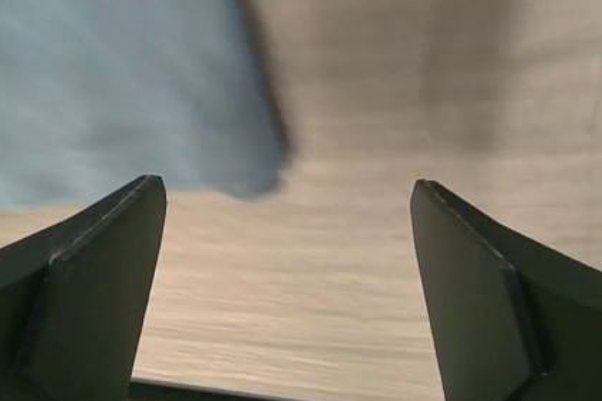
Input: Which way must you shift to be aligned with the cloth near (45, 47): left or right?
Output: Left.
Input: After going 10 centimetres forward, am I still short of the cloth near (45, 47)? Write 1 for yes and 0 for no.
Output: 0
